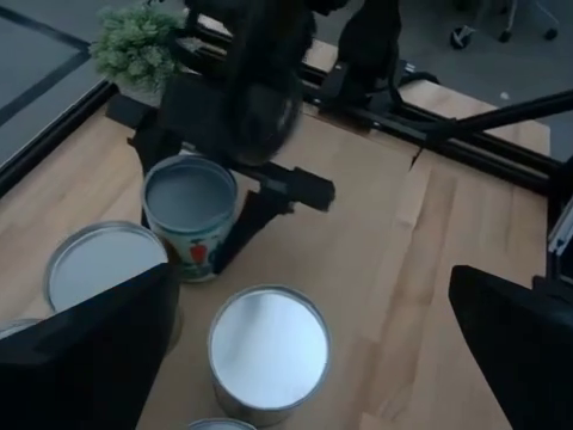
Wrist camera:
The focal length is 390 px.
**Where does the small can located at (190, 185) sit laterally compared with the fingertips?
[A] 3 inches to the right
[B] 3 inches to the left**
B

**Euclidean distance, fingertips → the lid located at (112, 250)?
[A] 7 inches
[B] 10 inches**
A

**How far does the small can located at (190, 185) lie from the point of view of this shot?
[A] 4 inches
[B] 7 inches
[C] 11 inches
[D] 2 inches**
C

